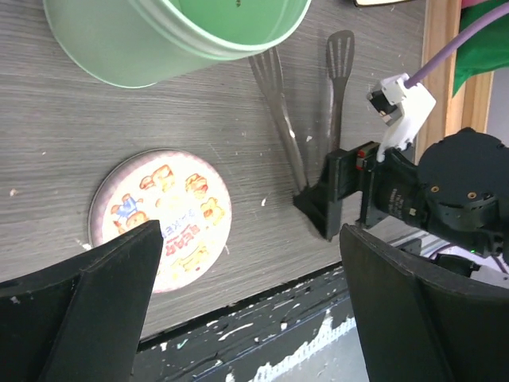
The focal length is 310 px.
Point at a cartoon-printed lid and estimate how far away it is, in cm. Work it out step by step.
Position in the image: (169, 186)
Edges: (110, 174), (218, 256)
Span in the image = sqrt((218 - 110)**2 + (256 - 174)**2) = 136 px
Actual span ~ 13.2 cm
Distance = focal length * actual span / span in the image = 310 * 13.2 / 136 = 30.1 cm
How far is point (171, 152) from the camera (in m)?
0.277
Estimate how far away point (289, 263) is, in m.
0.418
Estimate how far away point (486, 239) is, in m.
0.243
